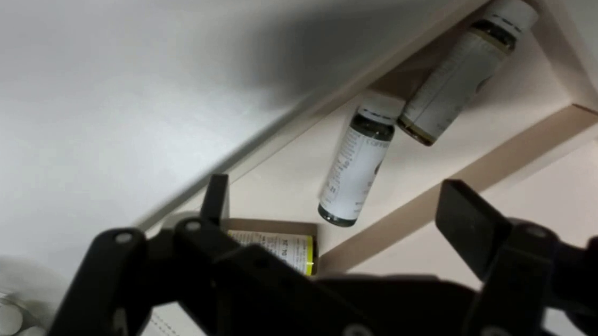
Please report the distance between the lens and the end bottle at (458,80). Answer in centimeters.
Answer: Estimated at 19.4 cm.
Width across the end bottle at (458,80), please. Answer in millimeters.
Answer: That'd be about 23 mm.
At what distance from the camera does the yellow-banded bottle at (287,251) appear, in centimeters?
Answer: Approximately 24.0 cm.
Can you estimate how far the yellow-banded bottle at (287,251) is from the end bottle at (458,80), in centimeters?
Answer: It's about 13.5 cm.
